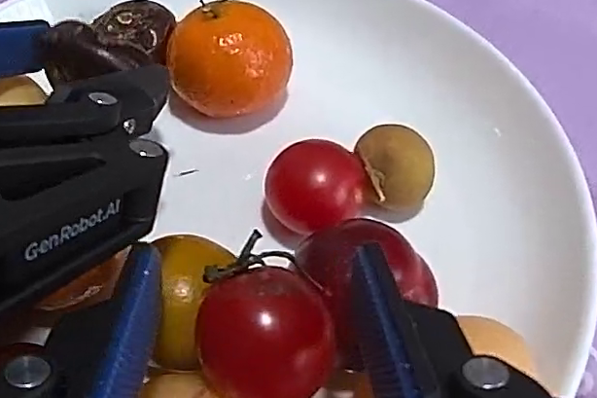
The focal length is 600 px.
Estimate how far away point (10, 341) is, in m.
0.140
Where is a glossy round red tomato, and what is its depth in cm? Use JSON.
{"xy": [263, 337], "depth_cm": 11.8}
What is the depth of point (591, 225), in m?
0.157
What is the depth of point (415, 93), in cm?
22.8
